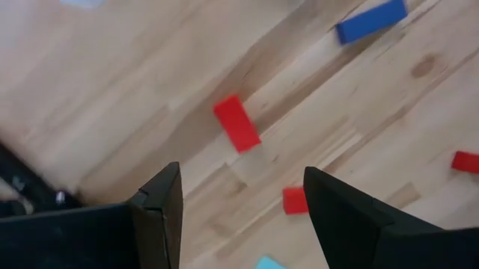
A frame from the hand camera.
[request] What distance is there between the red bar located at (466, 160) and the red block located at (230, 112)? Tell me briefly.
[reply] Around 0.318 metres.
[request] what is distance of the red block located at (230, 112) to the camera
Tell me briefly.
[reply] About 0.265 metres from the camera.
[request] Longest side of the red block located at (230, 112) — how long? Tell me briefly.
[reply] Roughly 0.060 metres.
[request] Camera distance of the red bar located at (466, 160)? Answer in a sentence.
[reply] I'd say 0.316 metres.
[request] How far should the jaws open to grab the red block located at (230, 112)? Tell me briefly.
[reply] 0.028 metres or so.
